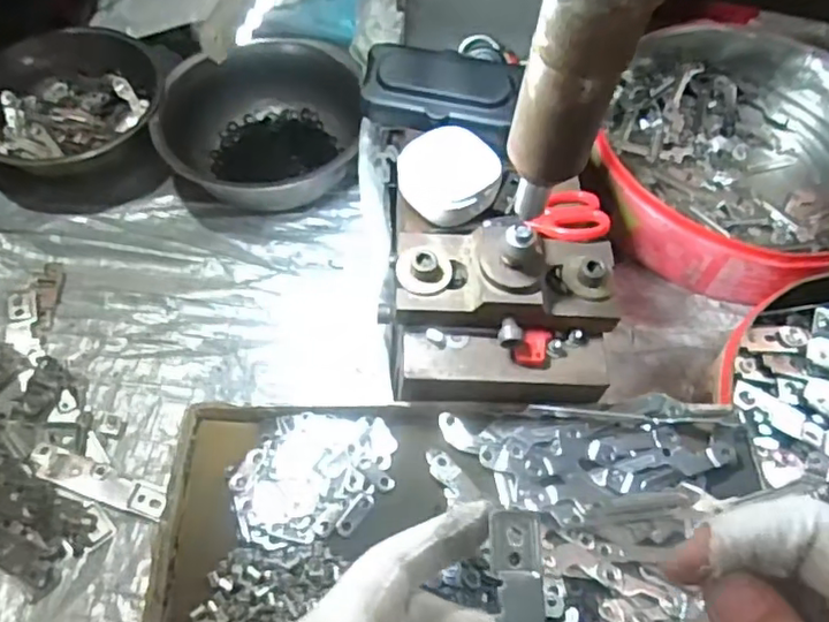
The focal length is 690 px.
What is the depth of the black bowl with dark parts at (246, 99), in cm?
54.2
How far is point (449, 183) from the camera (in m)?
0.391
